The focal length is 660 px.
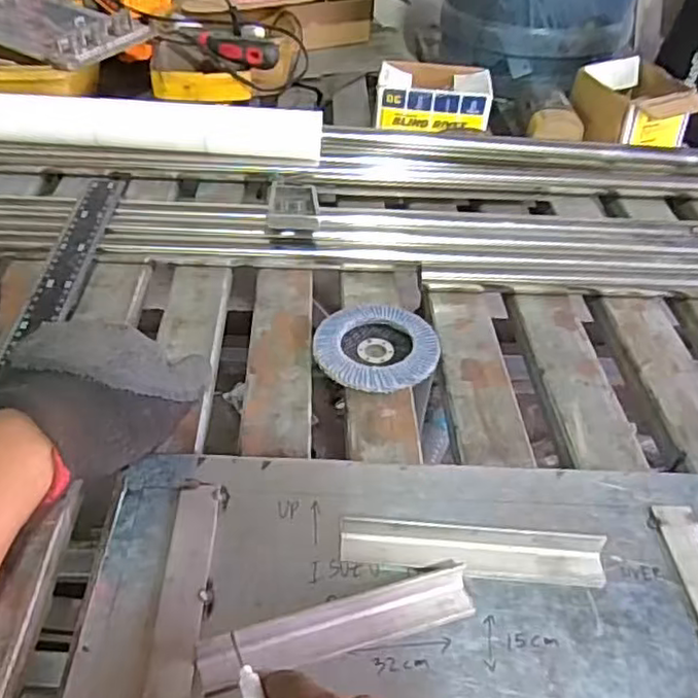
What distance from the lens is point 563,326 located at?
0.578 metres

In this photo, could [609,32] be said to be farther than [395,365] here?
Yes

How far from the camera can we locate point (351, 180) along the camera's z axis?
739 mm

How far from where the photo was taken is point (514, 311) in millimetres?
591

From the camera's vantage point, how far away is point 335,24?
1.023 m

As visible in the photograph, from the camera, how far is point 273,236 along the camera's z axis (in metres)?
0.621

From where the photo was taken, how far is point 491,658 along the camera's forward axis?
0.357m

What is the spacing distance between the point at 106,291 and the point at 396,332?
0.835 feet

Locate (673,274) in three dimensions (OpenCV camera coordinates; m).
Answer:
(0.282, -0.066, 0.605)

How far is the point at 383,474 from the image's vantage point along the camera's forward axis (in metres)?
0.441

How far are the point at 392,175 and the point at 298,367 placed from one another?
1.075 ft

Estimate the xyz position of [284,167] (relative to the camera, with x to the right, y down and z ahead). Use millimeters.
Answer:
(-71, -200, 724)

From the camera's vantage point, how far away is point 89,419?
1.181ft

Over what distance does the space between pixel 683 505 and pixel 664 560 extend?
4.7 cm

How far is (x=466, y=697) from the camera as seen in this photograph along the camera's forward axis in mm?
341

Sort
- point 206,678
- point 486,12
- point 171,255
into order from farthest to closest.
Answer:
1. point 486,12
2. point 171,255
3. point 206,678

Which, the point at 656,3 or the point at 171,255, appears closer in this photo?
the point at 171,255

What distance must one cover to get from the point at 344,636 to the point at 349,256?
35.4 cm

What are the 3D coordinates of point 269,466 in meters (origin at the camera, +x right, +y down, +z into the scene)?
(-0.053, 0.078, 0.438)

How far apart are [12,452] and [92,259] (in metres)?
0.272

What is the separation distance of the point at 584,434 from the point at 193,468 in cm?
27.2

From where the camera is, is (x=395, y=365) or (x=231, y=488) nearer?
(x=231, y=488)

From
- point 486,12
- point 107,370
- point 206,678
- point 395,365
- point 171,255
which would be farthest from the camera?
point 486,12
